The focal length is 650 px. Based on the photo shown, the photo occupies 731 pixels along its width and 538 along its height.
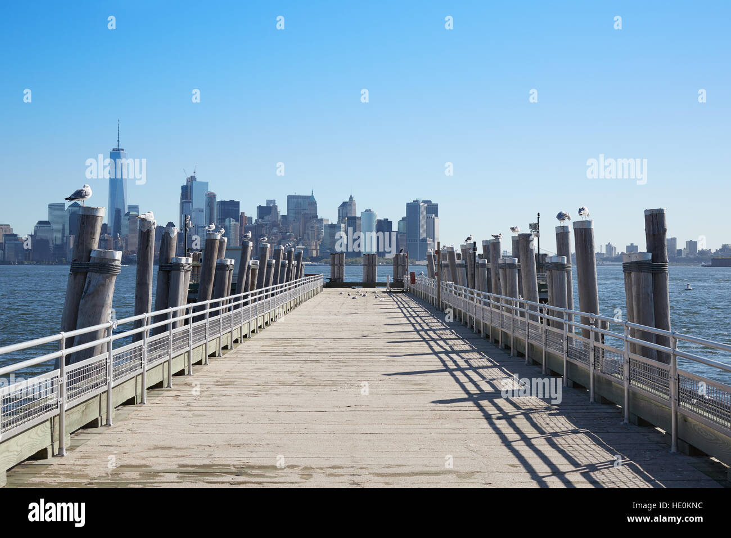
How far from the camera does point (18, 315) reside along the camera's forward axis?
5325 centimetres

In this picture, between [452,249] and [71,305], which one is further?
[452,249]

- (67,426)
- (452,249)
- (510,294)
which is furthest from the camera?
(452,249)

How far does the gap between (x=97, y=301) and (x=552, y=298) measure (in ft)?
32.5

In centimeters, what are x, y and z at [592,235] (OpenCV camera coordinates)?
(435, -64, 1246)

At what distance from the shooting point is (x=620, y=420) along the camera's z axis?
802 cm

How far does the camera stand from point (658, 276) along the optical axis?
988 cm

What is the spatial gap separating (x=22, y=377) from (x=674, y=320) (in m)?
45.8

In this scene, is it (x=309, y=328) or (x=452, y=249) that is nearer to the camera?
(x=309, y=328)

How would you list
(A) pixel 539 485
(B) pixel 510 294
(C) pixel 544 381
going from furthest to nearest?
1. (B) pixel 510 294
2. (C) pixel 544 381
3. (A) pixel 539 485

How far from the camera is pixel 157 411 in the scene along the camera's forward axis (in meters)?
8.65

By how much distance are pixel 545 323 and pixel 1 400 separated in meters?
8.75

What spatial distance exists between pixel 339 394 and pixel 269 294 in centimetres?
1330

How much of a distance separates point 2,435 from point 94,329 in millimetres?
2120

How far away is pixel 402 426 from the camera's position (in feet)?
25.9

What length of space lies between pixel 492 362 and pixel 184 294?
7.04m

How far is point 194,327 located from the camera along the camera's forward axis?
41.6 feet

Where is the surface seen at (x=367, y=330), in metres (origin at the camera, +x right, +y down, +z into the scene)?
(0.06, 1.87, 19.89)

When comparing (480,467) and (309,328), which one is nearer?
(480,467)

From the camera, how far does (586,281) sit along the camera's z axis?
1255 centimetres

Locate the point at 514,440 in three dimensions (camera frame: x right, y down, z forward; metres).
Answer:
(1.64, 1.90, 7.20)

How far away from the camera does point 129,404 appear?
29.5 ft
